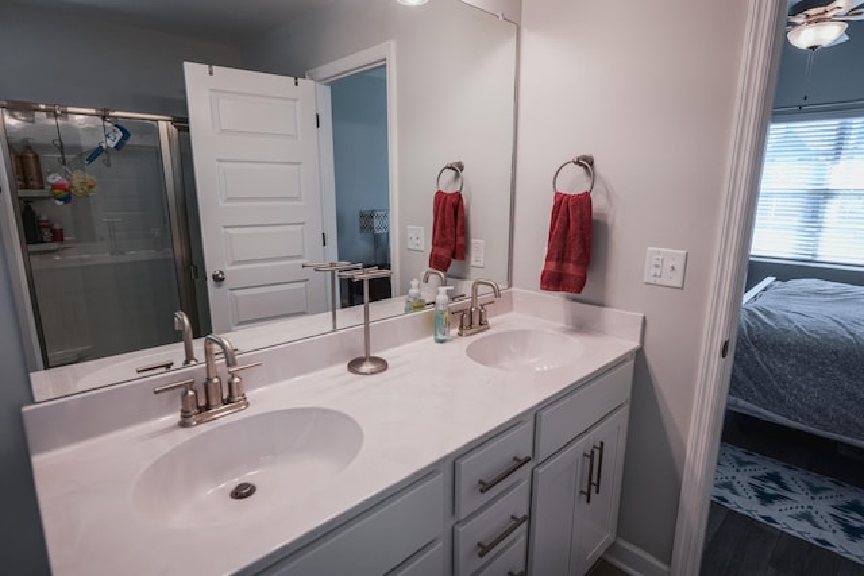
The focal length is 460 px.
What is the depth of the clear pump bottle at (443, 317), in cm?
156.2
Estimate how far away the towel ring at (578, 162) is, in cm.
159.0
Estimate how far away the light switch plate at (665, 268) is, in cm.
147.3
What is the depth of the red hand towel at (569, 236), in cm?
160.6
